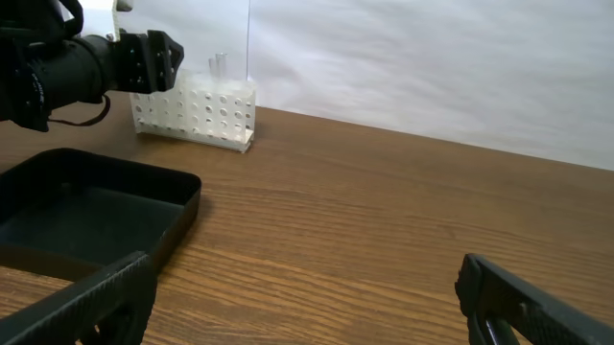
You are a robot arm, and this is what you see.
Is the gap between the fingertips and the rack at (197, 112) smaller than 30 cm?
no
Align with the tray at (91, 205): left or right?
left
Report the distance the tray lies ahead of the fingertips along the gripper's heading.
~21.3 cm
